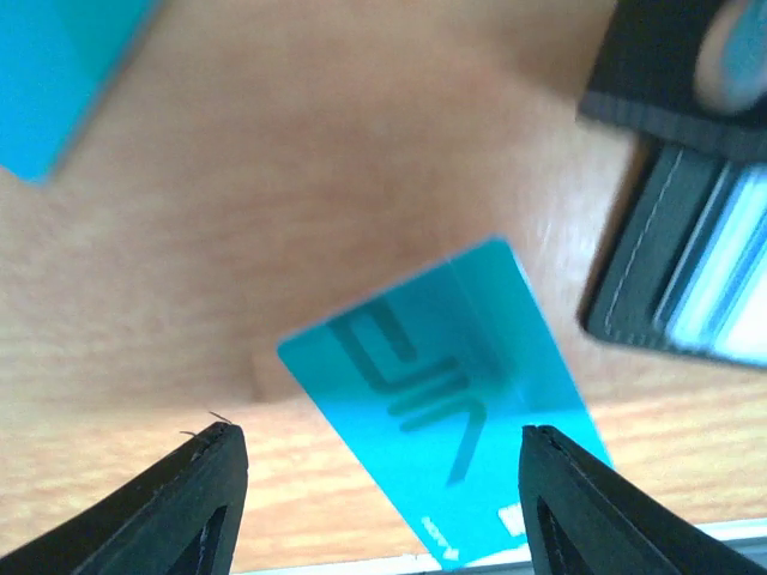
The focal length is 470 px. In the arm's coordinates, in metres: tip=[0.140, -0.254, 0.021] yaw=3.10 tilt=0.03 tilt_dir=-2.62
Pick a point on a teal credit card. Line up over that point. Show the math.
Teal credit card: at (429, 374)
Spot straight below the gripper: (381, 406)
Gap right in the image ~ 0.011 m
Gap up in the image ~ 0.008 m
Image right, in the arm's axes = (cos(yaw), sin(yaw)) = (cos(3.10), sin(3.10)) = (-0.999, 0.042)
Image up, in the arm's axes = (-sin(yaw), cos(yaw)) = (-0.042, -0.999)
Move = gap right * image right + gap up * image up = 0.011 * (-0.999, 0.042) + 0.008 * (-0.042, -0.999) = (-0.011, -0.008) m
New position = tip + move = (0.140, -0.254) + (-0.011, -0.008) = (0.129, -0.262) m
Distance to move = sqrt((-0.011)**2 + (-0.008)**2) = 0.014 m
Lined up before the move (within 0.02 m)? 0.014 < 0.02, so yes
